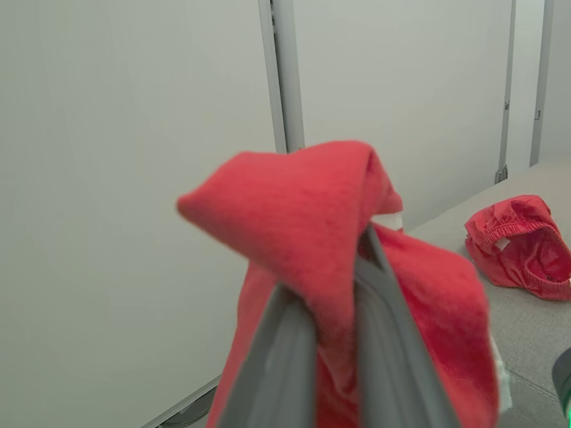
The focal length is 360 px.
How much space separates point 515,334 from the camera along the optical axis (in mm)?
388

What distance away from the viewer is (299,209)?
7.1cm

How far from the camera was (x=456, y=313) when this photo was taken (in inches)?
2.93

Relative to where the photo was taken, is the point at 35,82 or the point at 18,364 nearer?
the point at 35,82

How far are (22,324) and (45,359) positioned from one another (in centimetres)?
6.8

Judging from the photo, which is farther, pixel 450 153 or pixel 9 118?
pixel 450 153

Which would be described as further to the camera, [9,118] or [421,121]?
[421,121]

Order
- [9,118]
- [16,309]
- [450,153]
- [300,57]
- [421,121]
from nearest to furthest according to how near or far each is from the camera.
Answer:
[9,118], [16,309], [300,57], [421,121], [450,153]

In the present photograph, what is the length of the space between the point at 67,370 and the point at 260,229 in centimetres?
68.6

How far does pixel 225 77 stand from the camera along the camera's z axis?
0.642 metres

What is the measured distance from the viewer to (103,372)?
0.654m

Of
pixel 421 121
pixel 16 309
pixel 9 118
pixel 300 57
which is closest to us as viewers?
pixel 9 118

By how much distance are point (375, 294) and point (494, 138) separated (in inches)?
60.84

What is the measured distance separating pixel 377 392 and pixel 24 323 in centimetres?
64.9

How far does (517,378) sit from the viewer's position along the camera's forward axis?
0.360m

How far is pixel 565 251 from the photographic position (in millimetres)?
401

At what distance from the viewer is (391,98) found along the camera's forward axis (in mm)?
905

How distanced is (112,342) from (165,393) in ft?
0.535

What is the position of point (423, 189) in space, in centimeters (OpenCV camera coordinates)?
(44.6, -7.9, 110.8)

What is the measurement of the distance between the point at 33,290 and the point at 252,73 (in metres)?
0.480

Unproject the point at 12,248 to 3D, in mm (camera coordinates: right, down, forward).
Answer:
(-362, 45, 536)

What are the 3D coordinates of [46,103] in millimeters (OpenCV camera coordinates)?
(-314, -147, 514)

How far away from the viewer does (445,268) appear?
8.2 cm
